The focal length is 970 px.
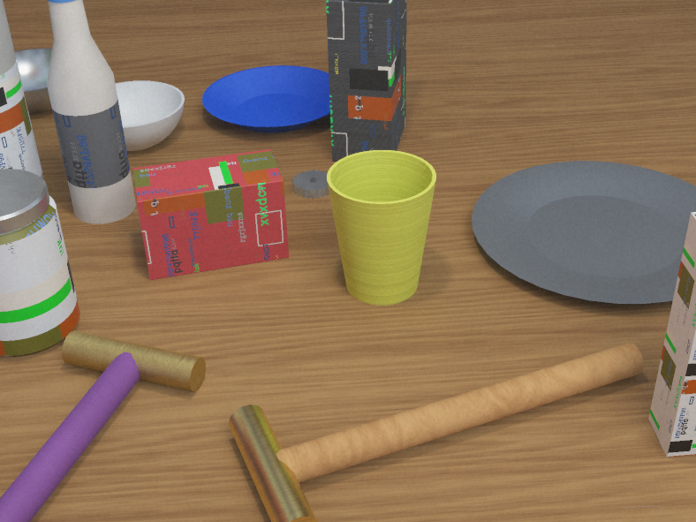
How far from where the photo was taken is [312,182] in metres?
0.987

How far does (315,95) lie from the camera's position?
115.1cm

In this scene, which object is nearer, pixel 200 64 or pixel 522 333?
pixel 522 333

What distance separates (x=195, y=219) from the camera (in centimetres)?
83.6

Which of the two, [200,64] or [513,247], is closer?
[513,247]

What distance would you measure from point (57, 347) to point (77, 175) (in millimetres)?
198

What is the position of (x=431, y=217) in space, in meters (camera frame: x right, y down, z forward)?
(0.080, -0.042, 0.934)

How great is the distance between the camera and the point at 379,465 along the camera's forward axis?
26.35 inches

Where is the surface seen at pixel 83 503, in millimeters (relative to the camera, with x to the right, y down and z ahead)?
(-176, 162, 647)

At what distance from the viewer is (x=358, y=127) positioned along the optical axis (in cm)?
100.2

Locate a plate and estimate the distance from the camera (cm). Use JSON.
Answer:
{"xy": [589, 229], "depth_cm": 90.3}

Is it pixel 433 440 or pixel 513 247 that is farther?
pixel 513 247

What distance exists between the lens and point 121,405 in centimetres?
72.5

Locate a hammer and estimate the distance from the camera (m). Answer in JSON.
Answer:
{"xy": [407, 428], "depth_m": 0.666}

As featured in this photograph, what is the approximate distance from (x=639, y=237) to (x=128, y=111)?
1.912 ft

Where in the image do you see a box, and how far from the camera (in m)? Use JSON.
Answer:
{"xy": [366, 72], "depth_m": 0.966}

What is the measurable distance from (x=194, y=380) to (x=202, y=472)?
8.3cm

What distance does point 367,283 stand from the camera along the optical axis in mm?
807

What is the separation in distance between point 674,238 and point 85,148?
0.546 m

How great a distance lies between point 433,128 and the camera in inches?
42.91
